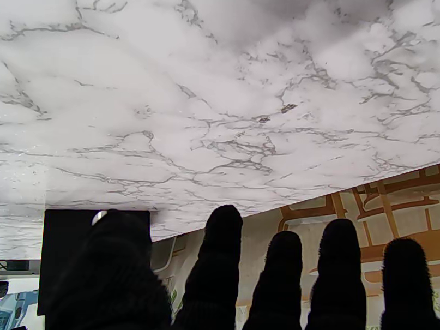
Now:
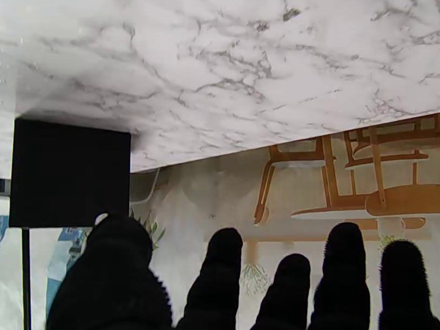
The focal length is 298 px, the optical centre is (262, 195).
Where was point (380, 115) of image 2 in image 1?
[383, 172]
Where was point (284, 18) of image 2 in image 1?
[282, 111]
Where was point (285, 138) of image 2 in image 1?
[295, 199]
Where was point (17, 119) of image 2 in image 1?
[46, 210]
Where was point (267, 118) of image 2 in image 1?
[276, 185]
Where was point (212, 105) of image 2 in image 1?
[224, 180]
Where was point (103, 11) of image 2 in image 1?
[126, 125]
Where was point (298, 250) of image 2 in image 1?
hidden
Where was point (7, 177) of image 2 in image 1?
[34, 257]
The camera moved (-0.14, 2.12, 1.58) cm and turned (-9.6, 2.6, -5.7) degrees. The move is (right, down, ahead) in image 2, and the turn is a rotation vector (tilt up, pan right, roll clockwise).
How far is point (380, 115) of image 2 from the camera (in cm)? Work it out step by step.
Same point in image 1: (383, 172)
Lens distortion: small
Corrected for the turn = (383, 172) rotated by (9.6, -2.6, 5.7) degrees = (374, 133)
Parallax in y = 133 - 115 = 18 px
Pixels from centre = 133 - 195 = -62 px
Depth = (focal length · move down - pixels from centre · move ahead) / parallax = (298 · 2.12 - (-62) · 1.58) / 18 = (631.76 - (-97.96)) / 18 = 729.72 / 18 = 40.5 cm
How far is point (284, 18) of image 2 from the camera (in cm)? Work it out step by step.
Same point in image 1: (282, 111)
Lens distortion: small
Corrected for the turn = (282, 111) rotated by (9.6, -2.6, 5.7) degrees = (281, 56)
Parallax in y = 56 - 18 = 38 px
Pixels from centre = 56 - 195 = -139 px
Depth = (focal length · move down - pixels from centre · move ahead) / parallax = (298 · 2.12 - (-139) · 1.58) / 38 = (631.76 - (-219.62)) / 38 = 851.38 / 38 = 22.4 cm
